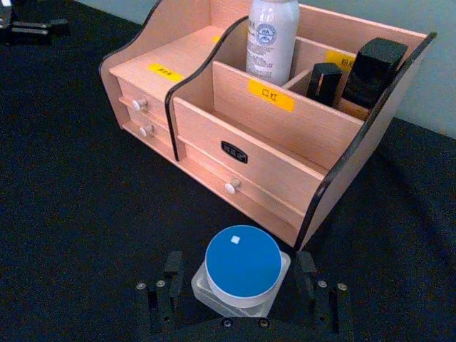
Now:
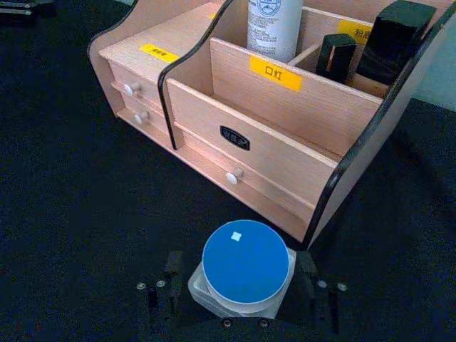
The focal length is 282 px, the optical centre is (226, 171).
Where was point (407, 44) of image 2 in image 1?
[384, 76]
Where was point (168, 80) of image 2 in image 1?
[174, 98]
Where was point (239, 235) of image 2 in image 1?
[238, 238]
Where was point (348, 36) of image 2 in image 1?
[334, 65]
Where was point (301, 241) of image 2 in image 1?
[292, 245]
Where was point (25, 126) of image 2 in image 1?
[34, 136]
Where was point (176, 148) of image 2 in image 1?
[178, 160]
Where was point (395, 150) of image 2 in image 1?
[378, 165]
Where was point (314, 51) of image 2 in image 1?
[305, 76]
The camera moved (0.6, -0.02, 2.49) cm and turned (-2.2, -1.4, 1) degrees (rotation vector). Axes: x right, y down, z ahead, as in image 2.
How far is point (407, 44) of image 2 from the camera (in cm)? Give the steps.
Same point in image 1: (384, 76)
Lens distortion: small
With the camera's turn undone = (384, 76) rotated by (2.2, 1.4, -1) degrees = (394, 59)
Disparity in y = 59 - 44 = 15 px
Pixels from centre = 59 - 171 = -112 px
Depth = (focal length * move down - pixels from centre * move ahead) / disparity = (282 * (-0.02) - (-112) * 2.49) / 15 = (-5.64 - (-278.88)) / 15 = 273.24 / 15 = 18.2 cm
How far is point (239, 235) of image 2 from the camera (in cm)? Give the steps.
Same point in image 1: (238, 238)
Lens distortion: small
With the camera's turn undone = (238, 238) rotated by (2.2, 1.4, -1) degrees = (246, 226)
Disparity in y = 226 - 235 = -9 px, too small to triangulate
Depth: about 17.7 cm
